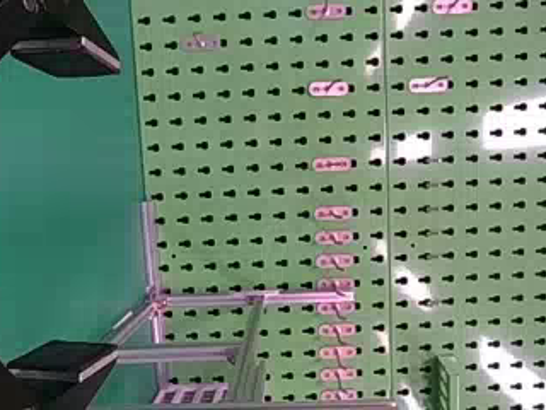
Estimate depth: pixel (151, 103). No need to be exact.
751 mm
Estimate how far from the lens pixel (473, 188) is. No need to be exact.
731 mm
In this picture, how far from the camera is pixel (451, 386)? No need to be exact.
703 mm
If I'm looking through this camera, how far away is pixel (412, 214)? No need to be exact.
742 mm
